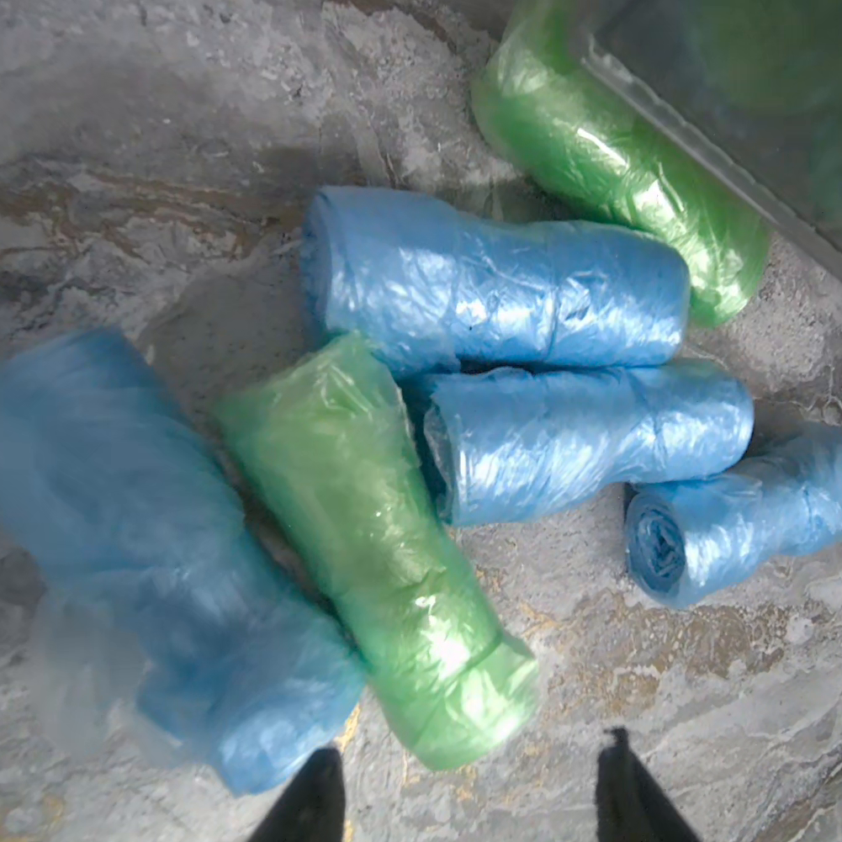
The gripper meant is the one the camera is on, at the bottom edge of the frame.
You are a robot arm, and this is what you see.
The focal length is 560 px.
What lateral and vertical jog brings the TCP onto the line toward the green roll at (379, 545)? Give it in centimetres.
2.3 to the left and 1.0 up
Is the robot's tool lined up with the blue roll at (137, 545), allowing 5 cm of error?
No
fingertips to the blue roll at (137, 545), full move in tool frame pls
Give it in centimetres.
6.6 to the left, 2.5 up and 2.9 forward
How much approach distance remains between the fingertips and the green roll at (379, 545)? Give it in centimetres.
5.0
